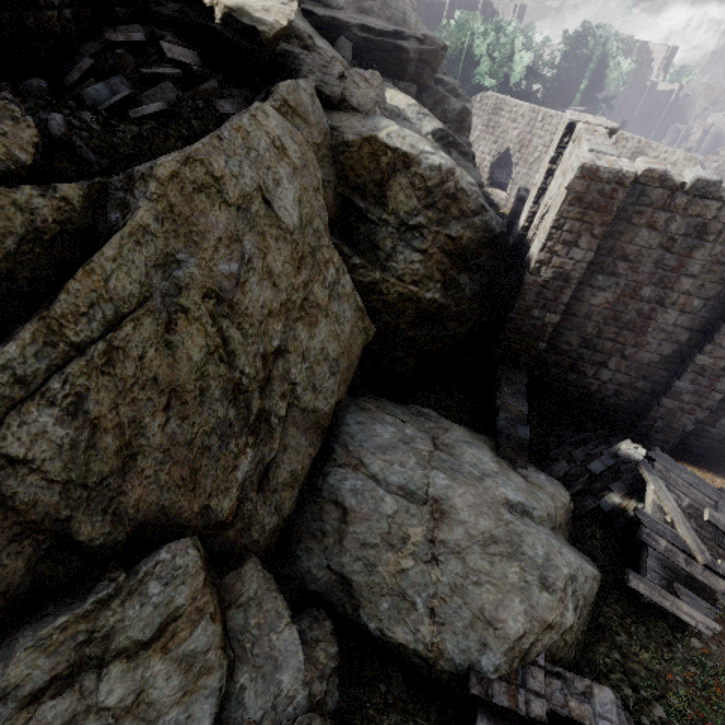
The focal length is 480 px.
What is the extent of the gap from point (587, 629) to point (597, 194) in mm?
9868

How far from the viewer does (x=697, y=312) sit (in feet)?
44.7

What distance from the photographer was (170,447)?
266 inches

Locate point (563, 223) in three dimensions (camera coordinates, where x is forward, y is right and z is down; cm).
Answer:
(1280, 508, -354)

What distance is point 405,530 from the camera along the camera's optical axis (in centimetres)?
944

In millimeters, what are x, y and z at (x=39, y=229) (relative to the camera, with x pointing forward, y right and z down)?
(6033, -4205, -1723)

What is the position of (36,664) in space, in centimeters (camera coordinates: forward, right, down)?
(485, -350, 324)

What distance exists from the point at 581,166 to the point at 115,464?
39.0ft

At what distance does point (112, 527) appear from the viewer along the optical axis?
5915 mm

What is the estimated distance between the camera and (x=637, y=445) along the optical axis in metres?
14.6

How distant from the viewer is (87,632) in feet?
17.2

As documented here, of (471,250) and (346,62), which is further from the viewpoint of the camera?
(346,62)

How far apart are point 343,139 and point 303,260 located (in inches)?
164

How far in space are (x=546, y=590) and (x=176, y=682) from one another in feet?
20.9

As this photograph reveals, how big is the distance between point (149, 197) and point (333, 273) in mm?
4573

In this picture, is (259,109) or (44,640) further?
(259,109)

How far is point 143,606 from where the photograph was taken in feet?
19.0

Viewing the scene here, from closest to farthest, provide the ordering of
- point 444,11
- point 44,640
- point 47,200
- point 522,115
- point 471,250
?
point 44,640
point 47,200
point 471,250
point 522,115
point 444,11

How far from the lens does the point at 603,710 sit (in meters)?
8.02

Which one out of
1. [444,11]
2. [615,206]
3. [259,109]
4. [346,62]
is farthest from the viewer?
[444,11]

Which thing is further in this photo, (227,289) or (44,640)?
(227,289)

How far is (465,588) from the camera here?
8657 millimetres

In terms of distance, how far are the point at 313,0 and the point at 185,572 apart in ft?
67.9
